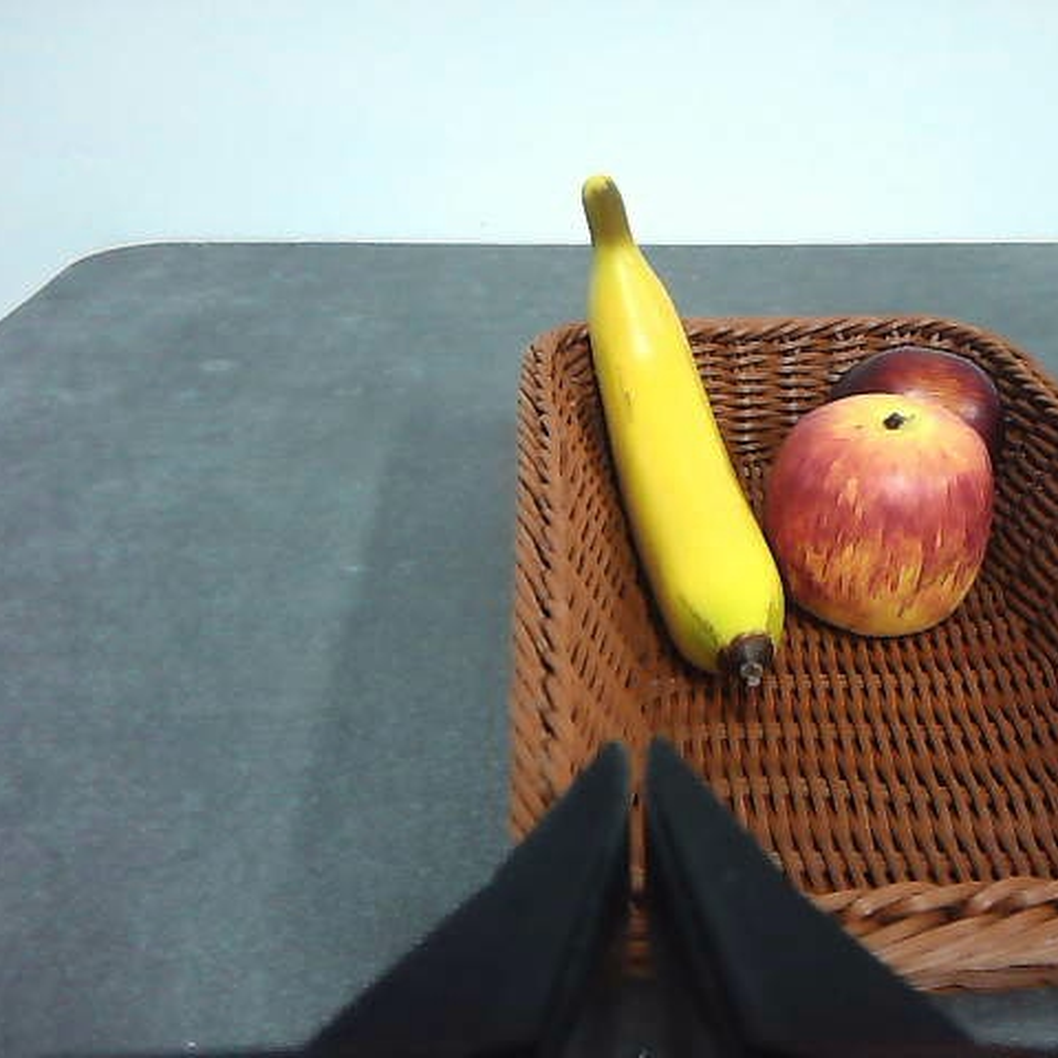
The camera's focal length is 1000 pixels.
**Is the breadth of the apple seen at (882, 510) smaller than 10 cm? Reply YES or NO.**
YES

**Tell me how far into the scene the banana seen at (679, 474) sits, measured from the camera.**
32.2 cm

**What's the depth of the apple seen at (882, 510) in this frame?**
29.0 cm

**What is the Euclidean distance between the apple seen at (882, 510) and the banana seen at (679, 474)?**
6.7 cm

